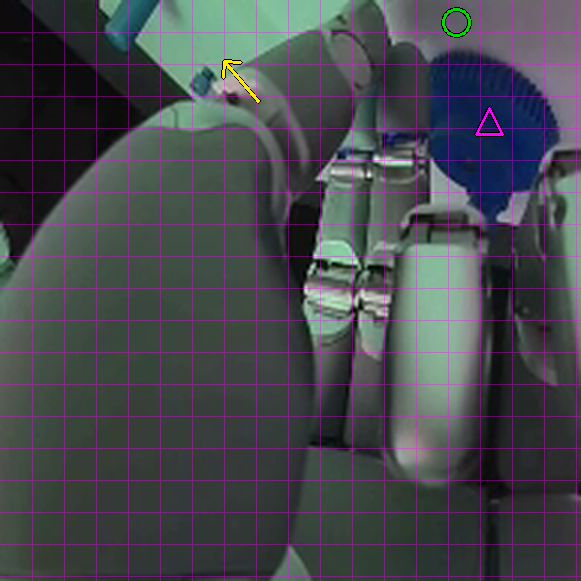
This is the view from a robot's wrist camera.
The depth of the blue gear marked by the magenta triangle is 13.9 cm.
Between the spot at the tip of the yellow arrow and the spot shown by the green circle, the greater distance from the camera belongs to the spot at the tip of the yellow arrow.
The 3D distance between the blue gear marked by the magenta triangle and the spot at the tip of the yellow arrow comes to 16.3 cm.
